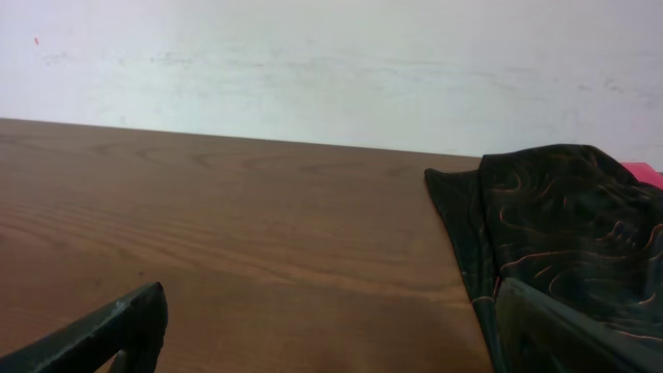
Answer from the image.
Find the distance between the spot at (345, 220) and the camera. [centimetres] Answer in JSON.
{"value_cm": 42.0}
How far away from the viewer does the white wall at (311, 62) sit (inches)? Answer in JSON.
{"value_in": 21.8}
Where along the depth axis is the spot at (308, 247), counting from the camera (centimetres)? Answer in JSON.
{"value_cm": 37.6}
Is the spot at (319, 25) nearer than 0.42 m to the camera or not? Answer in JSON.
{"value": false}
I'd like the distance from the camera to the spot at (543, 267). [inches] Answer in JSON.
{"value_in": 12.8}
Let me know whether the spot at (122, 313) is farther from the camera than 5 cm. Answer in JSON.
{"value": true}
